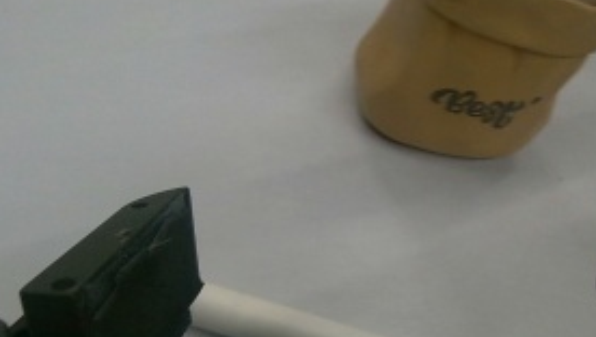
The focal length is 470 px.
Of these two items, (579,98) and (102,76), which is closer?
(102,76)

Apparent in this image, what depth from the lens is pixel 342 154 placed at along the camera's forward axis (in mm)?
189

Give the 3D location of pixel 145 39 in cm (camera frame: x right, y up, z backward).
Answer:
(-6.5, 5.5, -21.4)

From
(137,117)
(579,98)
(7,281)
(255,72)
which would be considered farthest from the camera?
(579,98)

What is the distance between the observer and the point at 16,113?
0.590 feet

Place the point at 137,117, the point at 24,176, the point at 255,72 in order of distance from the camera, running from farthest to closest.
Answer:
the point at 255,72 → the point at 137,117 → the point at 24,176

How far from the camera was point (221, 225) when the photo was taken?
16.1cm

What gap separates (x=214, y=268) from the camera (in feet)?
0.495

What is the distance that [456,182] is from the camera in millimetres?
189

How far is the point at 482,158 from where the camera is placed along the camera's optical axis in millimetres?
191

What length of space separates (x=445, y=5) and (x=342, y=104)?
0.227 ft

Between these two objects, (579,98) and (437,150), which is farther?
(579,98)

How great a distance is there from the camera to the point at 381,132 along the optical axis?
0.656 feet

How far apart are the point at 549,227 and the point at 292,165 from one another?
107 mm

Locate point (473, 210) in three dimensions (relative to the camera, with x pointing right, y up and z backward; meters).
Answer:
(0.070, -0.017, -0.181)

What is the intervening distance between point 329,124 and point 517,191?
0.085m

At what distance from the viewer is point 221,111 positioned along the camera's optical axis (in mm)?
195

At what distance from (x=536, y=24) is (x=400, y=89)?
51mm

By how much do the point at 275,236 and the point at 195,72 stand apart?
8.5 centimetres

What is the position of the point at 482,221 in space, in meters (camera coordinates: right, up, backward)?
(0.073, -0.021, -0.177)

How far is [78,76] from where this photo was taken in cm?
19.5

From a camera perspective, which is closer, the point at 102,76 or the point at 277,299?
the point at 277,299

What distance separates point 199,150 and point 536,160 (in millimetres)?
146
